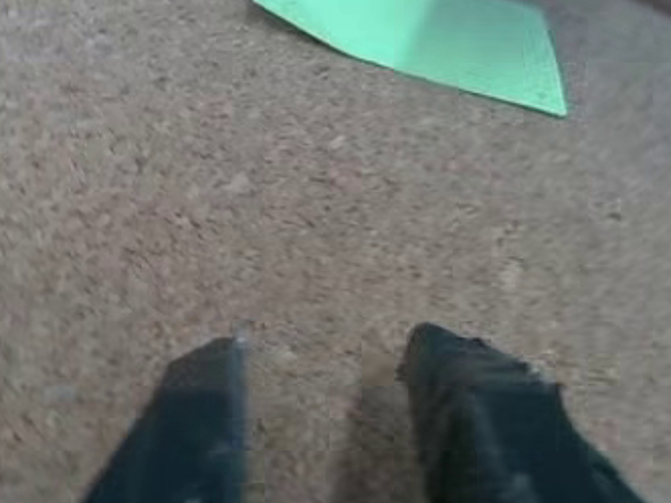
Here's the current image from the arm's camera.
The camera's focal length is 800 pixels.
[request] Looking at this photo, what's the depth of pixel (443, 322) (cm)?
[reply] It's roughly 13 centimeters from the lens.
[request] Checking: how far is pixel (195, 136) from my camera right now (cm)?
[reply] Roughly 14 centimeters.
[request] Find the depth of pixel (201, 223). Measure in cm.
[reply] Close to 13 centimeters.
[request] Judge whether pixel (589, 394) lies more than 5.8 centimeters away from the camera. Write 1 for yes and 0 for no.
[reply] 1
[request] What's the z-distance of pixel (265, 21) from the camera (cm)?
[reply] The depth is 18 centimeters.
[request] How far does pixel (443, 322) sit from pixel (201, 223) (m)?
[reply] Best guess: 0.04 meters.
